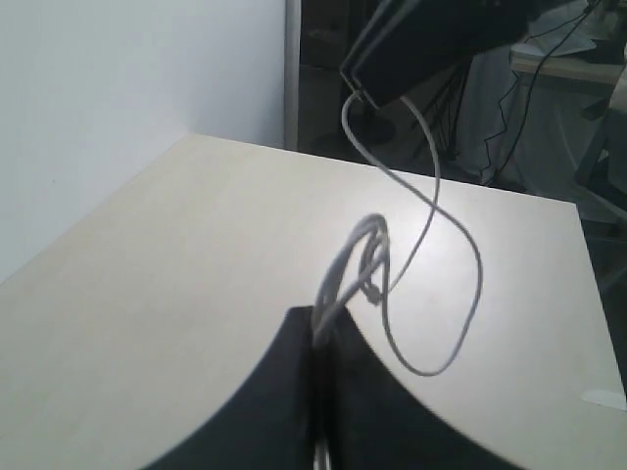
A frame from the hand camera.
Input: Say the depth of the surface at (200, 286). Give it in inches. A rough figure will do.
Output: 23
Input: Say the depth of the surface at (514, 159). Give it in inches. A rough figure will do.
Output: 80
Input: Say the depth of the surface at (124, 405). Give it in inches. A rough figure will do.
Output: 18
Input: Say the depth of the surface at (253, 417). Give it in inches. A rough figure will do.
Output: 3
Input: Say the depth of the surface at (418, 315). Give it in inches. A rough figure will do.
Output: 22
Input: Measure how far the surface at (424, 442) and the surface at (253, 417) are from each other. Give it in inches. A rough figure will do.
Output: 1
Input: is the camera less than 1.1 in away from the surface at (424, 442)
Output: no
